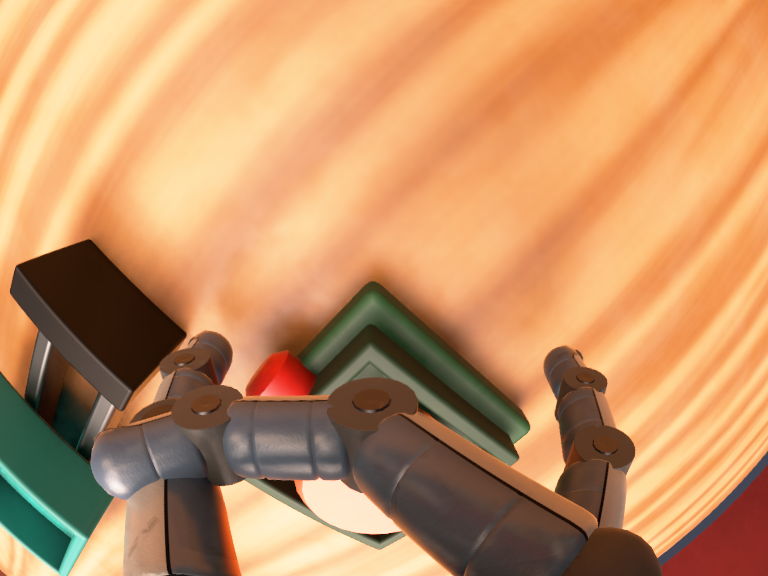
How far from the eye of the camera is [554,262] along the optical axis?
14.6 cm

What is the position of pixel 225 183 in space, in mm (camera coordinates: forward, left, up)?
(131, 63, 41)

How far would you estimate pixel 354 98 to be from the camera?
0.405 feet

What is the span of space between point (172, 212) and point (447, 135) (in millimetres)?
116

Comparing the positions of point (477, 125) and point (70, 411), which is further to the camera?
point (70, 411)

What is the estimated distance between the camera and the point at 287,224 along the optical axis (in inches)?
5.40

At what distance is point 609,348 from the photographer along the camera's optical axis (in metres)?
0.162

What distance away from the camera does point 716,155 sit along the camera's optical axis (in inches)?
5.17

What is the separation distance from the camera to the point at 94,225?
5.18 inches

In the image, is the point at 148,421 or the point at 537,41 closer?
the point at 148,421

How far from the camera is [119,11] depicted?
0.101 meters

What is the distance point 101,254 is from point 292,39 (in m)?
0.126

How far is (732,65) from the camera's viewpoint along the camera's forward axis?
0.373ft

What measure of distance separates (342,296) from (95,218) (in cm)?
12.4

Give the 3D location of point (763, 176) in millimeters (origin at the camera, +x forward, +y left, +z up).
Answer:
(134, -244, 72)

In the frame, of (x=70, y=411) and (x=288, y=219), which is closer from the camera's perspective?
(x=288, y=219)

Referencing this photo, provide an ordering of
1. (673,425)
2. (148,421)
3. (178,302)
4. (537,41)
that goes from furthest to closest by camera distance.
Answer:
1. (673,425)
2. (178,302)
3. (537,41)
4. (148,421)

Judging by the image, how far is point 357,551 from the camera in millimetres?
204

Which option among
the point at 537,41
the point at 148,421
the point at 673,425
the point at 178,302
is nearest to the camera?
the point at 148,421

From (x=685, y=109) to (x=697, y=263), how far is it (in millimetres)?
84

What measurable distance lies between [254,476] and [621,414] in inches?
8.16

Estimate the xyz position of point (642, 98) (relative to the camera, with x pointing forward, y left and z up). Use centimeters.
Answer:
(12.4, -12.0, 8.8)
